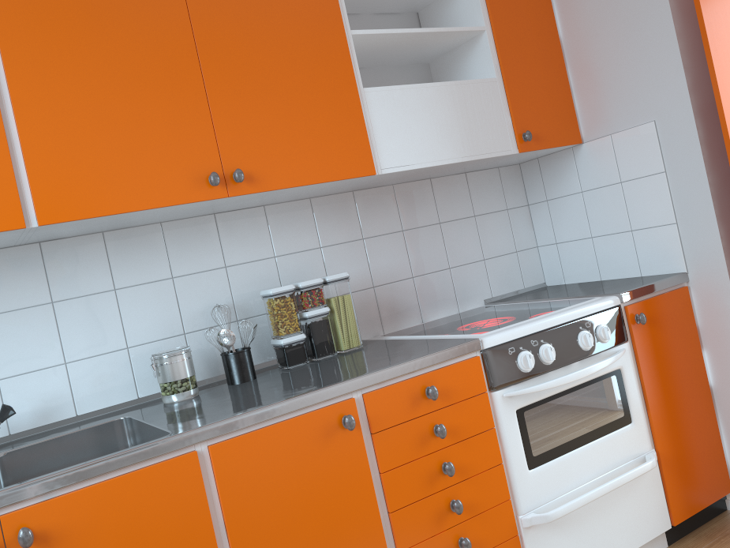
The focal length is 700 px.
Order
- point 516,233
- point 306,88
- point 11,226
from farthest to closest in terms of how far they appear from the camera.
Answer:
point 516,233, point 306,88, point 11,226

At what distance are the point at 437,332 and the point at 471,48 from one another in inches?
43.6

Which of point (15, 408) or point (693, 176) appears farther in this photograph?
point (693, 176)

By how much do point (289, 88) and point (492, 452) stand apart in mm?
1235

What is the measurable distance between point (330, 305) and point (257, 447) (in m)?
0.76

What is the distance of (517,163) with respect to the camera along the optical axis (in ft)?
9.96

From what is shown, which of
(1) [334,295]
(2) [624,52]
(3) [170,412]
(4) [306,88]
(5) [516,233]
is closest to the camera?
(3) [170,412]

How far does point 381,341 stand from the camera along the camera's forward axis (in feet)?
7.91

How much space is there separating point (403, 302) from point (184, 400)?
1000 millimetres

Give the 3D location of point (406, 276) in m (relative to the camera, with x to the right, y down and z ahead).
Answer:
(0.16, 0.01, 2.73)

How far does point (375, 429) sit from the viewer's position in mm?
1814

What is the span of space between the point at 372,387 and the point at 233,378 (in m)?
0.51

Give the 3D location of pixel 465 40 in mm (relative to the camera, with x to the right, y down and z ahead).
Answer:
(380, -887, 2669)

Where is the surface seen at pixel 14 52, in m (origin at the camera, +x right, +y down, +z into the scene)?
(-0.89, -0.56, 1.72)

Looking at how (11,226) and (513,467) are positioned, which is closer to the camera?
(11,226)

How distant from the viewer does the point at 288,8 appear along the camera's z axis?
2151 mm

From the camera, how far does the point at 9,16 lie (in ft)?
5.66

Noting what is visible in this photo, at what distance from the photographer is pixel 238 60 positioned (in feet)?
6.71

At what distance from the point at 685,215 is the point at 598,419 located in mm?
811

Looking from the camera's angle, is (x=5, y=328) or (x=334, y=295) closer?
(x=5, y=328)

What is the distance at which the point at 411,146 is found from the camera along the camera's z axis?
2364 millimetres

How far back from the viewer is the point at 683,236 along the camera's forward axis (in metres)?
2.53

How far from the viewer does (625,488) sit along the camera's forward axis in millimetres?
2275
